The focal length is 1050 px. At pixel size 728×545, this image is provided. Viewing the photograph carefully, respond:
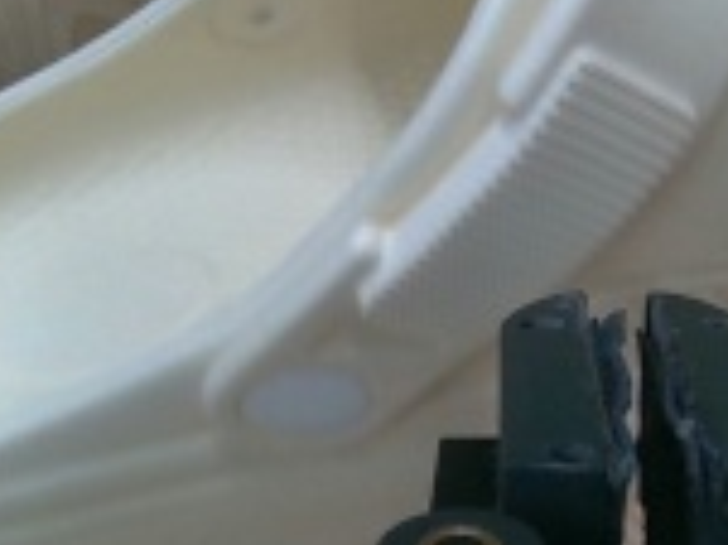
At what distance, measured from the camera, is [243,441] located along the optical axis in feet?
0.497

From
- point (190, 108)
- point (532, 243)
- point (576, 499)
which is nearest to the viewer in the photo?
point (576, 499)

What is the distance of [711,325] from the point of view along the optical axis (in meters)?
0.094

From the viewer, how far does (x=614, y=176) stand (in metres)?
0.118

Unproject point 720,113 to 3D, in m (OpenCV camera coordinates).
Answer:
(0.043, -0.019, 0.122)

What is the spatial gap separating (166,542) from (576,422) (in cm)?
10.2

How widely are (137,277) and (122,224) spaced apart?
0.036 ft

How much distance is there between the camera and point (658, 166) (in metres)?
0.117

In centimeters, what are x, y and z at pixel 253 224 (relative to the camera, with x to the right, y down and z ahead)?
(-1.7, -0.8, 17.7)

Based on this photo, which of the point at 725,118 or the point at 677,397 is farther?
the point at 725,118

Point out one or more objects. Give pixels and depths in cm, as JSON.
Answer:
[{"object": "strap rivet", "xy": [310, 402], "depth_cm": 14.6}]

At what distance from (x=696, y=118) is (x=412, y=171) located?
3.4 cm

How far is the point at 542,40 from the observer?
0.117 metres

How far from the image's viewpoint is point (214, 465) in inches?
6.10

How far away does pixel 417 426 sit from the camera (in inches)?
5.69

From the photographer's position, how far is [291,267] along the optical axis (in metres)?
0.134

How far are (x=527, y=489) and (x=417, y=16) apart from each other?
9.6cm

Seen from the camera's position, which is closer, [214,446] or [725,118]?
[725,118]
